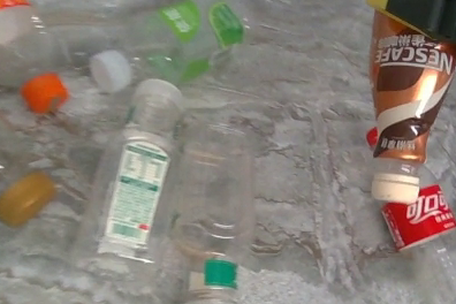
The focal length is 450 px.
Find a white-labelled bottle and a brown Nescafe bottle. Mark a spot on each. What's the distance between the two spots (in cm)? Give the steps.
White-labelled bottle: pixel (139, 187), depth ≈ 30.8 cm
Brown Nescafe bottle: pixel (411, 98), depth ≈ 30.1 cm
Difference in the image plane ≈ 19.3 cm
Depth difference = 30.8 - 30.1 = 0.7 cm
Straight-line distance = √(difference in the image plane² + depth difference²) = √(19.3² + 0.7²) = 19.3 cm
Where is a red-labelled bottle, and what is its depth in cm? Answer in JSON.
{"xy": [418, 221], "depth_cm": 42.0}
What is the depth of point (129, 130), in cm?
34.2
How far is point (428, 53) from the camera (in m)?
0.295
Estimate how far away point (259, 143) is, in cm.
44.5
